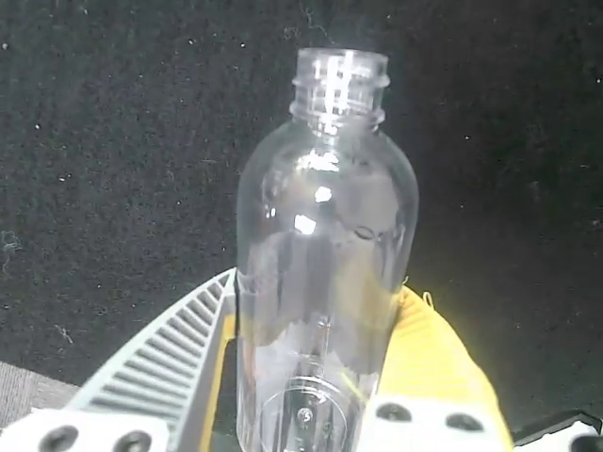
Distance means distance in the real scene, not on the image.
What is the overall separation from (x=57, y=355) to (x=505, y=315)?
0.21 m

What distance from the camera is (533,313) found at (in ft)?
0.61

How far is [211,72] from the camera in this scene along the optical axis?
159 mm

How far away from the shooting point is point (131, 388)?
8.4 centimetres

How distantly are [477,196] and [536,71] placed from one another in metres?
0.05

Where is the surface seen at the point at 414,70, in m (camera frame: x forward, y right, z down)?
(0.154, 0.045, -0.054)

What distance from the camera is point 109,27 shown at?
0.16 m

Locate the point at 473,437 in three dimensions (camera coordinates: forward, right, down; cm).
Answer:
(7.2, 3.1, 3.6)

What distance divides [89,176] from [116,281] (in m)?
0.05

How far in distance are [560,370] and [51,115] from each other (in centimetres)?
24.5

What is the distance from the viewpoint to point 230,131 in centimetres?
16.6

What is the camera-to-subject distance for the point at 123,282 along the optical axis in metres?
0.19

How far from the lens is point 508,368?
196mm

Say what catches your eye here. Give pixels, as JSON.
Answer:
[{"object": "clear bottle", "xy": [326, 245]}]

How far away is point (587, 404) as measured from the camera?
201 mm
